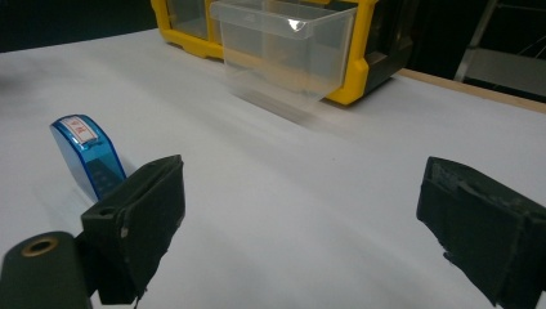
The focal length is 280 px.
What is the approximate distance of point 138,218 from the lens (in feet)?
0.221

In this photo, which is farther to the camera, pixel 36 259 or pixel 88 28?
pixel 88 28

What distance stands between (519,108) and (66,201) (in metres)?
0.469

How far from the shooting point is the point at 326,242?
0.177 metres

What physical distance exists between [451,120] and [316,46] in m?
0.182

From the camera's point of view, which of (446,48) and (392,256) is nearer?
(392,256)

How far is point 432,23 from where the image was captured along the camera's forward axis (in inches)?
51.98

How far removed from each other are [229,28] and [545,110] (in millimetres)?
375

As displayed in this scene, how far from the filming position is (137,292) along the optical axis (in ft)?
0.219

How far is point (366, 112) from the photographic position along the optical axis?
1.041ft

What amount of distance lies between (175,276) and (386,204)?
0.490 feet

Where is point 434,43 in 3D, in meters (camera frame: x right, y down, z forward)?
(0.797, -0.546, 1.366)

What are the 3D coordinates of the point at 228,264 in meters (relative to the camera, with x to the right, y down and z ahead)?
(-0.026, 0.065, 0.163)

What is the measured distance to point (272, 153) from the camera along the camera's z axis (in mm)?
251

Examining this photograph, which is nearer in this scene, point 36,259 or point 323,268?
point 36,259

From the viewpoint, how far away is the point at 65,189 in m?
0.209

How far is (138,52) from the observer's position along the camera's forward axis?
467 millimetres
